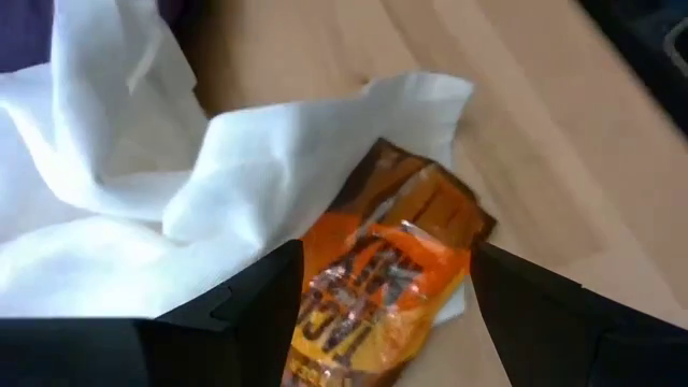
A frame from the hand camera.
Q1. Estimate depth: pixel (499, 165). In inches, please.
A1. Roughly 6.7 inches.

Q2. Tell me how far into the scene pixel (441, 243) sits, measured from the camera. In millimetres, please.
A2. Around 137 millimetres.

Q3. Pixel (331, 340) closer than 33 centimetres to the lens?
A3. yep

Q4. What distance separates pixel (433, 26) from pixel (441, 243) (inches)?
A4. 5.1 inches

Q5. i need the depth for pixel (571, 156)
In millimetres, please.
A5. Close to 168 millimetres.

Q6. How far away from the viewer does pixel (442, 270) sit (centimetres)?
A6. It's about 13.7 centimetres away.

